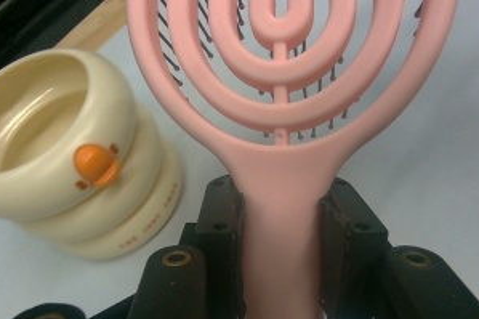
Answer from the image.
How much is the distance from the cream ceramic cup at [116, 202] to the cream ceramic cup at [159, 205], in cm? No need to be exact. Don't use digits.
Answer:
three centimetres
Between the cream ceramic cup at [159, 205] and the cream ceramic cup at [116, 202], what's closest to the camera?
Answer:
the cream ceramic cup at [116, 202]
